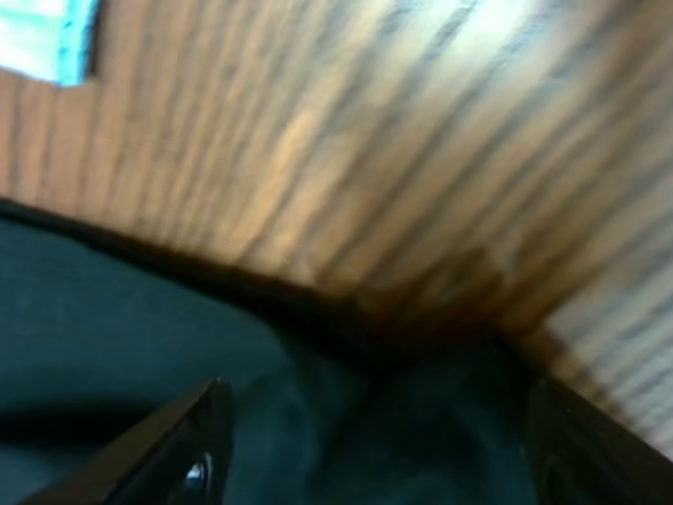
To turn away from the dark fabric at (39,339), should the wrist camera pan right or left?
Right.
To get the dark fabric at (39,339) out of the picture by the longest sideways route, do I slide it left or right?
Right.
